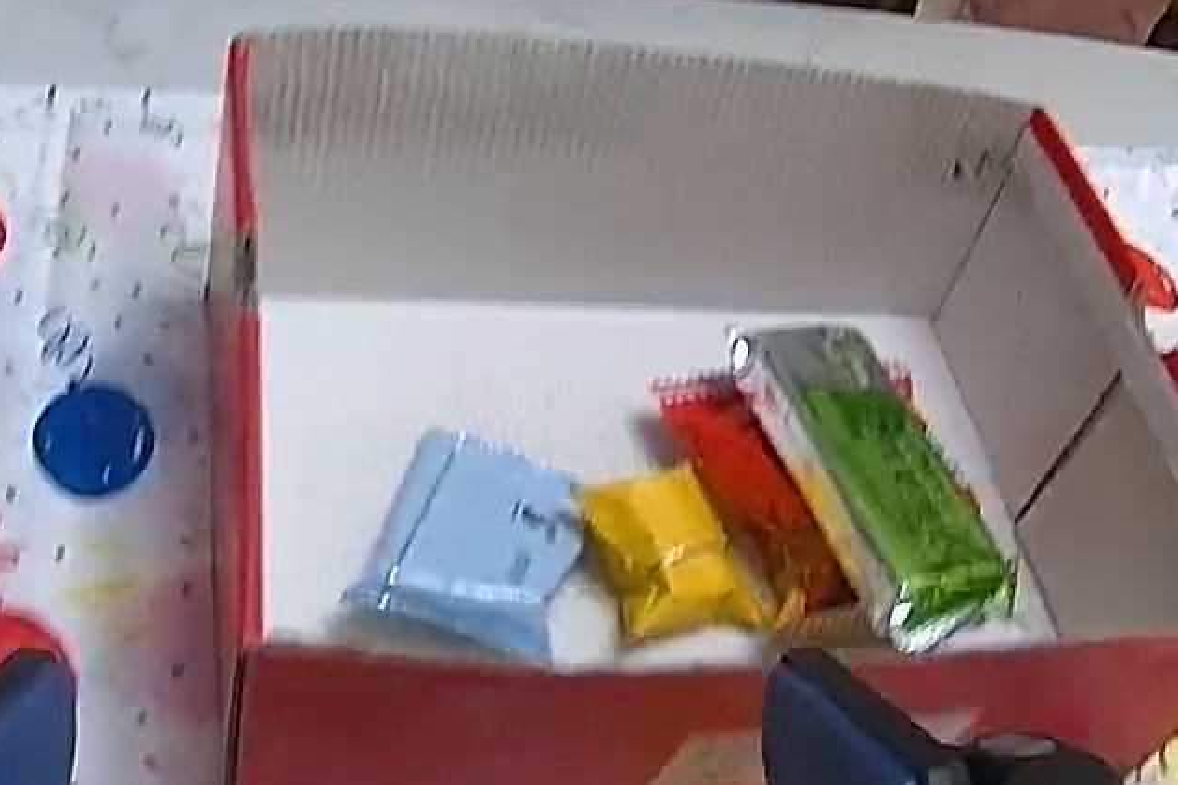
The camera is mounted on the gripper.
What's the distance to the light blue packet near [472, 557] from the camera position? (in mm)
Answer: 389 millimeters
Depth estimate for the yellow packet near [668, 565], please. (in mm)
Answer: 398 millimeters
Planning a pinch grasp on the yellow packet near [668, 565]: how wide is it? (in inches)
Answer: 1.5 inches
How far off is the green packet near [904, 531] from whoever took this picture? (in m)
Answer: 0.375 meters
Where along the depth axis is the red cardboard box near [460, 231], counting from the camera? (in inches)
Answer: 18.4 inches
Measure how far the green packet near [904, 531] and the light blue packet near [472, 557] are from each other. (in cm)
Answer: 12.4 centimeters
